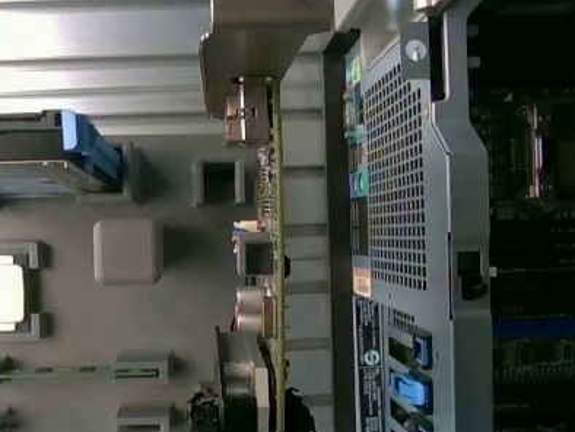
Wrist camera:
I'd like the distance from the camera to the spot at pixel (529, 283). 16.0 inches
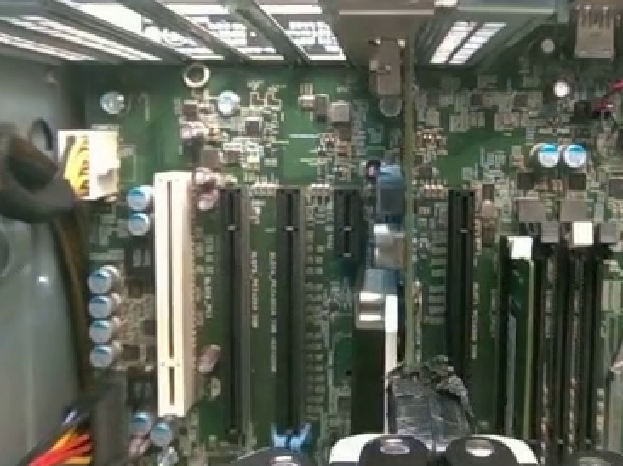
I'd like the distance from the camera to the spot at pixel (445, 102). 9.3 inches
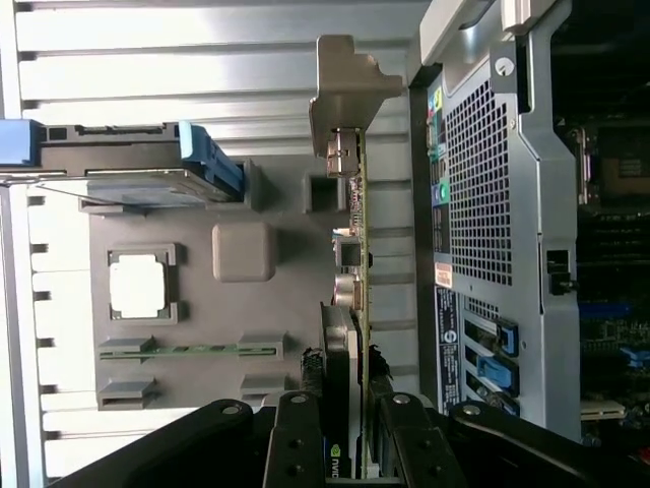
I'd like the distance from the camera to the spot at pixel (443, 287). 12.2 inches
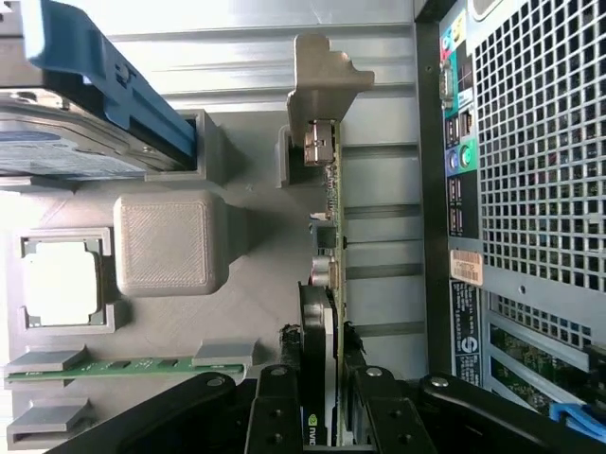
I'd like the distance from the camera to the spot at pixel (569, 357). 5.4 inches
